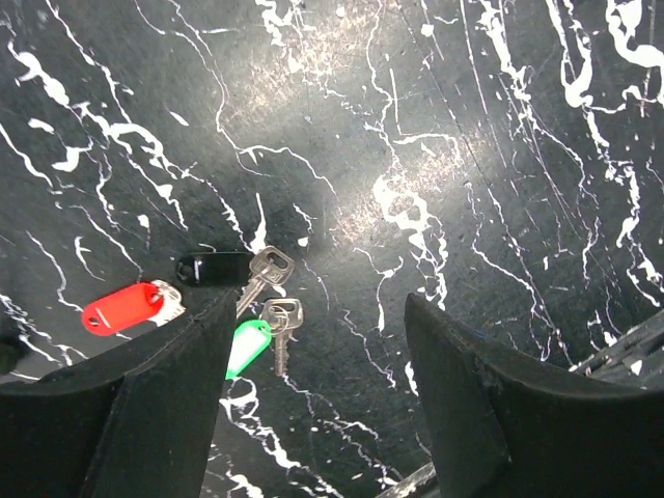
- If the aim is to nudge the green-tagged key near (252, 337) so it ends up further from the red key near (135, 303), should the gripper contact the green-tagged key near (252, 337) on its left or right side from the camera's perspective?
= left
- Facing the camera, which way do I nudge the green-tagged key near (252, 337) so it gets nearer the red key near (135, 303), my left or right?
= right
